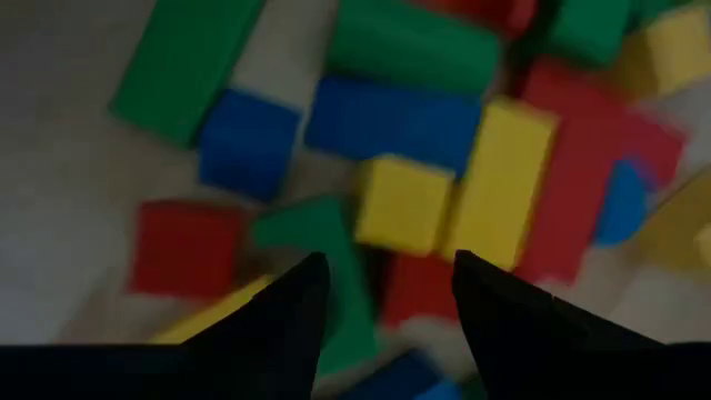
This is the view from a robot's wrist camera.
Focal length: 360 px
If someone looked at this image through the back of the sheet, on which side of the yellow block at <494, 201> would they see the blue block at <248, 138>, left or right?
right
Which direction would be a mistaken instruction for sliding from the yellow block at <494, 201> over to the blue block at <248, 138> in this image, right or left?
right
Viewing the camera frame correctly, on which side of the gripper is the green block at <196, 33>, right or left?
left
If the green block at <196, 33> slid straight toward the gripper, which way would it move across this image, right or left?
right
